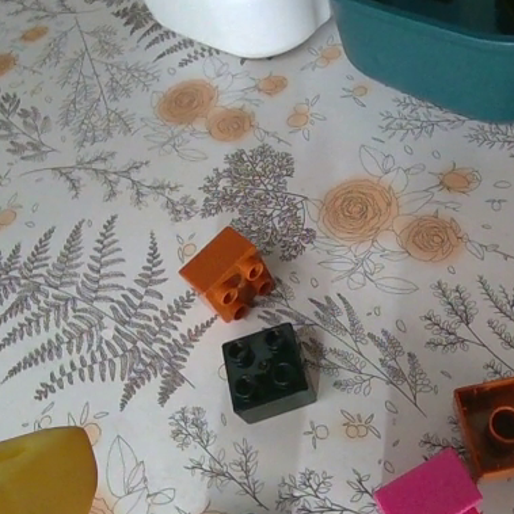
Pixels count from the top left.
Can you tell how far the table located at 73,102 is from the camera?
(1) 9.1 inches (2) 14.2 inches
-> (2)
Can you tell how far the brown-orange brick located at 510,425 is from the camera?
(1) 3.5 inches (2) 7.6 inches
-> (2)
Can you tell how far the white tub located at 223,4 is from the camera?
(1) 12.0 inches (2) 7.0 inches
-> (1)
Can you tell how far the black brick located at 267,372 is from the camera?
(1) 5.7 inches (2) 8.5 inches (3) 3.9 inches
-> (2)
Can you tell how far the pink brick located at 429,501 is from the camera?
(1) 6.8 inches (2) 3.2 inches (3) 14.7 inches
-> (1)
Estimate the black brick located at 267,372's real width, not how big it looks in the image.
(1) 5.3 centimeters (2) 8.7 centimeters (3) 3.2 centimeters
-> (3)
